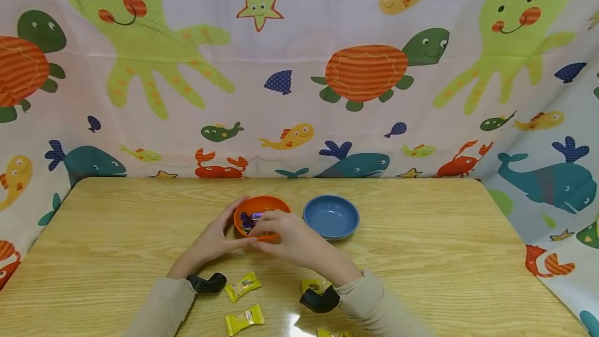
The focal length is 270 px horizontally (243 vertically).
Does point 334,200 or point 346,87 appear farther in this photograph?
point 334,200

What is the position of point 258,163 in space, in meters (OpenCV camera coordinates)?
(-0.092, -0.011, 0.615)

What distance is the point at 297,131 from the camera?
0.56 m

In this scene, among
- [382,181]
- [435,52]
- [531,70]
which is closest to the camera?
[435,52]

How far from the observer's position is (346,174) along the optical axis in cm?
69.3

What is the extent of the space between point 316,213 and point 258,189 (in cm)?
16.7

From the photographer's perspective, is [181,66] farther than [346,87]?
No

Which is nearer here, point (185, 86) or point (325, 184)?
point (185, 86)

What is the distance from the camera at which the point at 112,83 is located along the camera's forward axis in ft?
1.58

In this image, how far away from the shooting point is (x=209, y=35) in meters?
0.43

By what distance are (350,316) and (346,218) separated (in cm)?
23.2

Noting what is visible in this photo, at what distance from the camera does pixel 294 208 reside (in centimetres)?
59.8

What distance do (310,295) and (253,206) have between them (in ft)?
0.78

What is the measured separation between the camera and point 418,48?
46.6 centimetres

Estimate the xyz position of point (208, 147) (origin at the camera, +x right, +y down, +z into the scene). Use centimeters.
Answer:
(-18.9, -4.7, 57.2)

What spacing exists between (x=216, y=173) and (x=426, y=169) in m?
0.53

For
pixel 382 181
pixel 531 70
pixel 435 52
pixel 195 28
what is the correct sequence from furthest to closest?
pixel 382 181
pixel 531 70
pixel 435 52
pixel 195 28

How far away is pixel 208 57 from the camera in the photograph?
1.469 ft

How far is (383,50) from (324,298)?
1.440 ft

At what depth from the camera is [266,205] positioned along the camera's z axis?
0.56m

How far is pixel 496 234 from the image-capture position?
58.4 centimetres

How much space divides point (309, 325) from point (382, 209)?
31.8 centimetres

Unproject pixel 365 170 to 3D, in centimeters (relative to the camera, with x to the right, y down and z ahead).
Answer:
(16.6, 0.7, 68.3)
